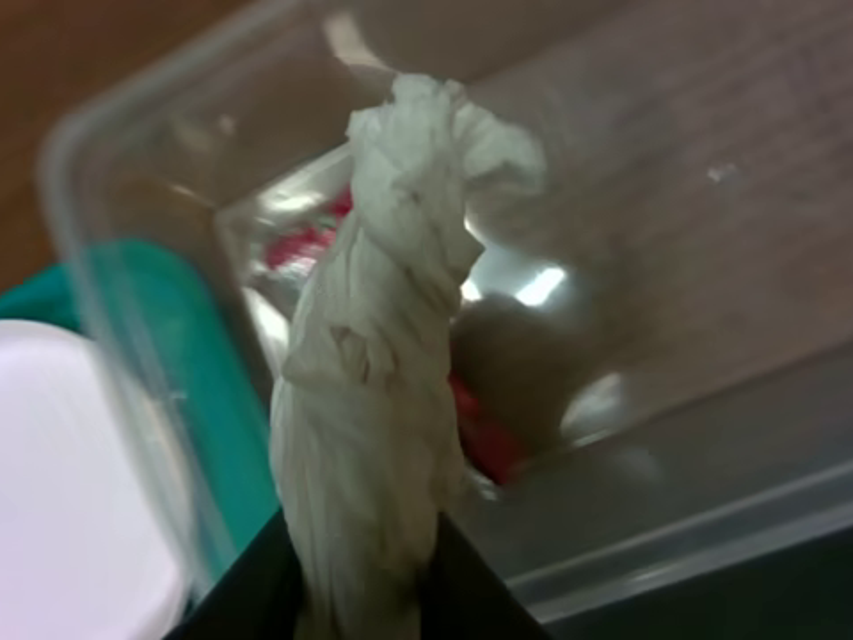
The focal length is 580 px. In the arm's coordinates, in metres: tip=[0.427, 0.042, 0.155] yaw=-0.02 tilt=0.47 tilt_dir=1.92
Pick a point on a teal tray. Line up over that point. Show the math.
Teal tray: at (224, 411)
Going straight down, the gripper lands at: (358, 529)
Gap right in the image ≈ -0.090 m
Gap up in the image ≈ -0.006 m, after correcting for the viewing angle (in raw pixels, the point is above the landing spot)
Image right, in the arm's axes = (cos(yaw), sin(yaw)) = (cos(-0.02), sin(-0.02)) = (1.000, -0.020)
Image up, in the arm's axes = (-sin(yaw), cos(yaw)) = (0.020, 1.000)
Move = gap right * image right + gap up * image up = -0.090 * (1.000, -0.020) + (-0.006) * (0.020, 1.000) = (-0.090, -0.004) m
Target = tip + move = (0.427, 0.042) + (-0.090, -0.004) = (0.337, 0.038) m
Length of the move = sqrt((-0.090)^2 + (-0.004)^2) = 0.090 m
Lined up before the move (within 0.02 m)? 0.090 >= 0.02, so no
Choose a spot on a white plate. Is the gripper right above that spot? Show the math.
White plate: at (6, 548)
Going straight down, the gripper lands at: (358, 529)
Gap right in the image ≈ -0.207 m
Gap up in the image ≈ -0.079 m
Image right, in the arm's axes = (cos(yaw), sin(yaw)) = (cos(-0.02), sin(-0.02)) = (1.000, -0.020)
Image up, in the arm's axes = (-sin(yaw), cos(yaw)) = (0.020, 1.000)
Move = gap right * image right + gap up * image up = -0.207 * (1.000, -0.020) + (-0.079) * (0.020, 1.000) = (-0.209, -0.075) m
Target = tip + move = (0.427, 0.042) + (-0.209, -0.075) = (0.218, -0.033) m
Length of the move = sqrt((-0.209)^2 + (-0.075)^2) = 0.222 m
Lined up (within 0.02 m)? 0.222 >= 0.02, so no
